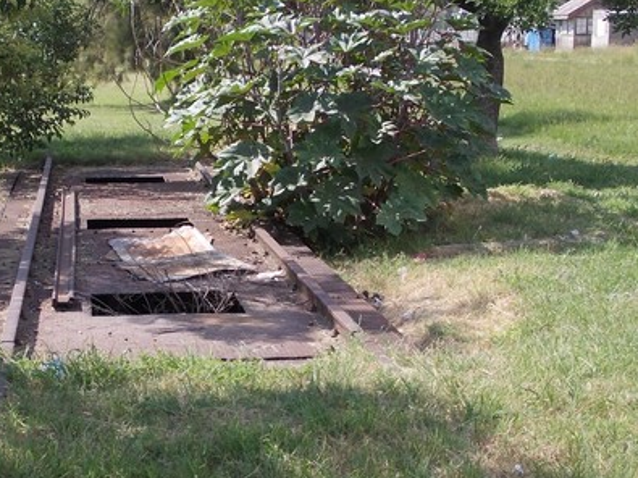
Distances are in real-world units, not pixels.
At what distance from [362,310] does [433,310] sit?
0.47 metres

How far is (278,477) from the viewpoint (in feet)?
14.2

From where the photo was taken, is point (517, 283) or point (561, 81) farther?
point (561, 81)

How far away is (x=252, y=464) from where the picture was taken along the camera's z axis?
4.46m

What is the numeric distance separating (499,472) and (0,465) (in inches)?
76.5

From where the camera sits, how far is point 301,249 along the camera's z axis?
942 cm

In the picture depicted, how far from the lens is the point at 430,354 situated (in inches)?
240

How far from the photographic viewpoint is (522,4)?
12130mm

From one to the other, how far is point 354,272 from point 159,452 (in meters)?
4.49

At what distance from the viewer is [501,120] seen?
23707 millimetres

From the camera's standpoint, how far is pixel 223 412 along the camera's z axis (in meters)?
5.09

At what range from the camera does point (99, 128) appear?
23.2 meters

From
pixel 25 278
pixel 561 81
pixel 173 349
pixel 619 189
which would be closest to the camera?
pixel 173 349

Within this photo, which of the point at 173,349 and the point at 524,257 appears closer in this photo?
the point at 173,349

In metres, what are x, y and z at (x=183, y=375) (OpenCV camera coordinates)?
(-0.69, 0.69, 5.68)

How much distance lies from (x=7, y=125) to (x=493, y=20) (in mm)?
7029

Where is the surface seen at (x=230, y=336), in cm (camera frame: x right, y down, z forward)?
(-55, 61, 701)

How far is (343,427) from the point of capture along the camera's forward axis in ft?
15.9

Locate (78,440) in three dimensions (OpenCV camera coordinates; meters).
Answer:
(-1.01, 0.84, 4.64)

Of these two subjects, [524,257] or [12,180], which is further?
[12,180]

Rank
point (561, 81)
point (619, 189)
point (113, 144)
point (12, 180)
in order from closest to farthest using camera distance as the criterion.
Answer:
point (619, 189) → point (12, 180) → point (113, 144) → point (561, 81)

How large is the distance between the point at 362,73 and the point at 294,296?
2.11 metres

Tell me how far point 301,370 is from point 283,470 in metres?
1.59
